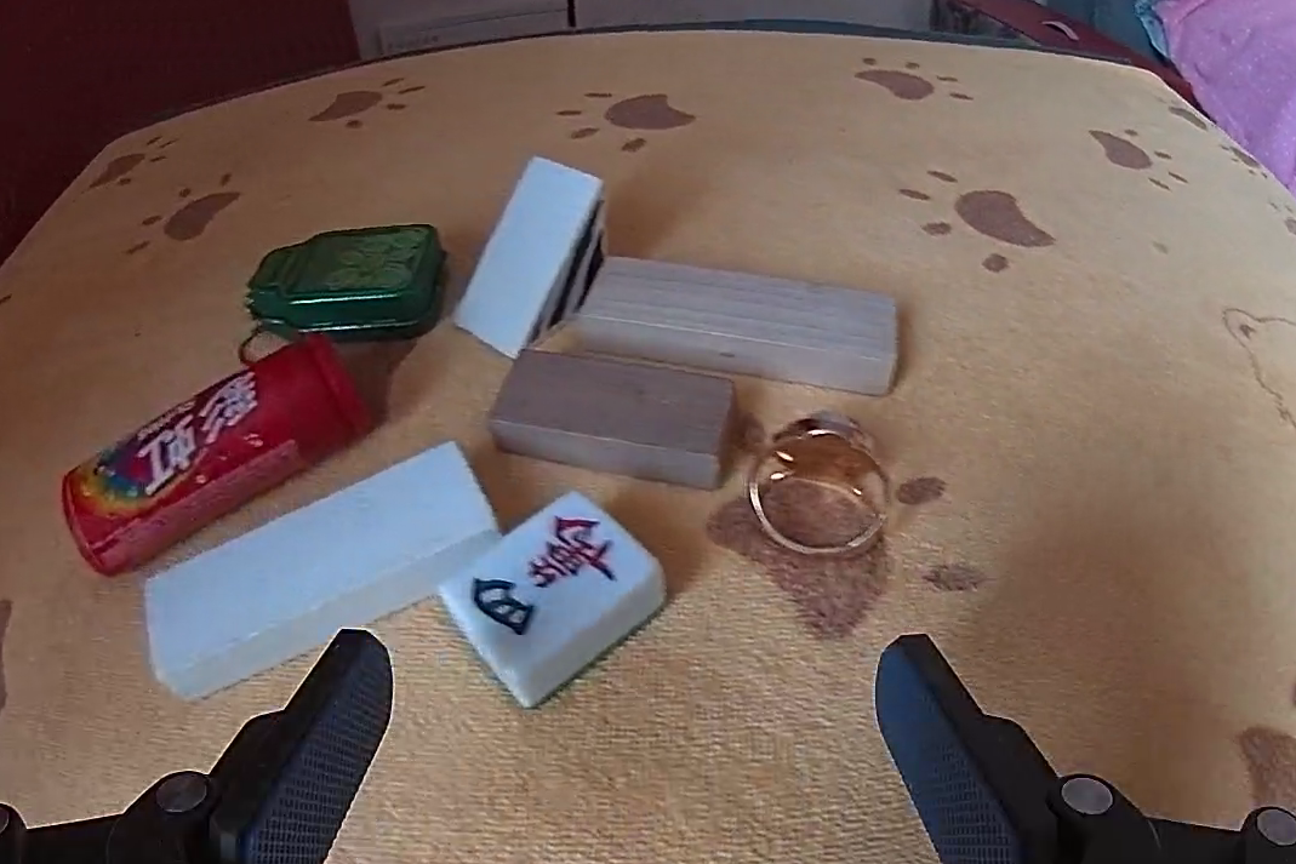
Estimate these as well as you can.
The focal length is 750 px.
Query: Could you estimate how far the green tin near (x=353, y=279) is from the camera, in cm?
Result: 22.0 centimeters
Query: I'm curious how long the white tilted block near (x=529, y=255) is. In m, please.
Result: 0.060 meters
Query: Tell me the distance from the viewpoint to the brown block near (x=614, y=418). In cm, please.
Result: 18.4 centimeters
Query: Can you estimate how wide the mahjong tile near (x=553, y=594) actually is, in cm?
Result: 3.9 centimeters
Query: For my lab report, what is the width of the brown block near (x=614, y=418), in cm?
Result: 3.1 centimeters
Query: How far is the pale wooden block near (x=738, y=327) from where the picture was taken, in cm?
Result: 20.3 centimeters
